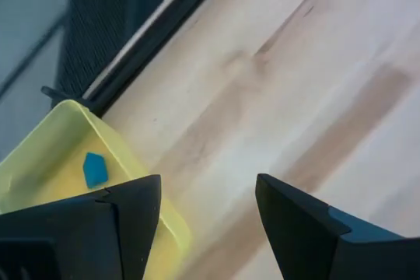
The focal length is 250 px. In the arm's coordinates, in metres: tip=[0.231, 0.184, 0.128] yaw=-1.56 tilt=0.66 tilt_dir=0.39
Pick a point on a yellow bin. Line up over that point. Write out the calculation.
Yellow bin: at (58, 168)
Spot straight below the gripper: (236, 198)
Error right in the image ~ -0.213 m
Error up in the image ~ 0.037 m
Image right, in the arm's axes = (cos(yaw), sin(yaw)) = (cos(-1.56), sin(-1.56)) = (0.011, -1.000)
Image up, in the arm's axes = (-sin(yaw), cos(yaw)) = (1.000, 0.011)
Move = error right * image right + error up * image up = -0.213 * (0.011, -1.000) + 0.037 * (1.000, 0.011) = (0.035, 0.213) m
Goal = tip + move = (0.231, 0.184) + (0.035, 0.213) = (0.266, 0.397) m
Length of the move = sqrt(0.035**2 + 0.213**2) = 0.216 m
Lined up to begin with (within 0.02 m)? 0.216 >= 0.02, so no
